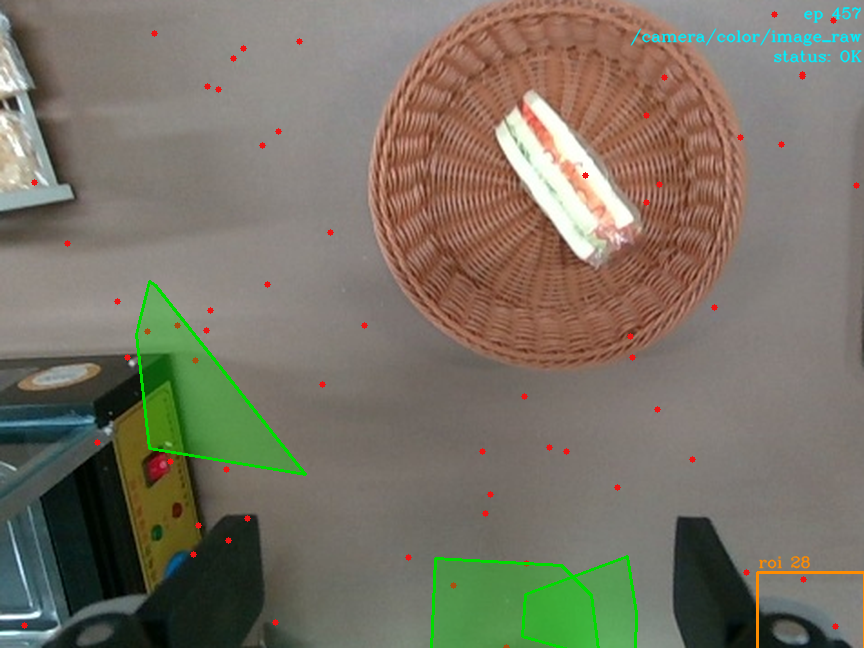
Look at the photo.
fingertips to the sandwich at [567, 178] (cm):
37.7
